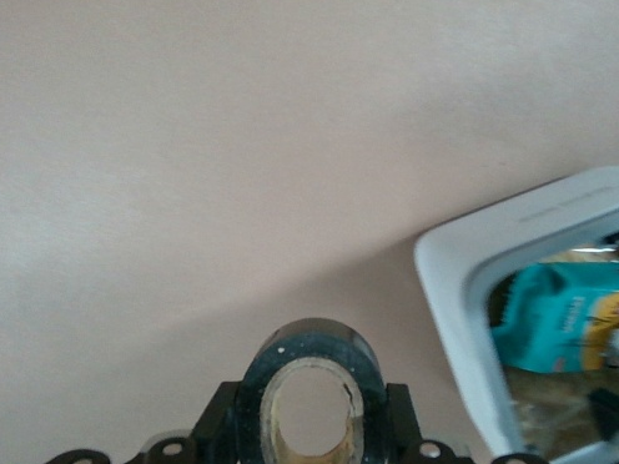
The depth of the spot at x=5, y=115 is 30 centimeters.
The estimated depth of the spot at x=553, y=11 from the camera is 29 centimeters.
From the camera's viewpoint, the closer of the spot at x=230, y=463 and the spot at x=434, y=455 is the spot at x=434, y=455.
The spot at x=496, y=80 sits 30 centimeters from the camera.
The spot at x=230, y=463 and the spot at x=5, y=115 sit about 26 centimeters from each other.
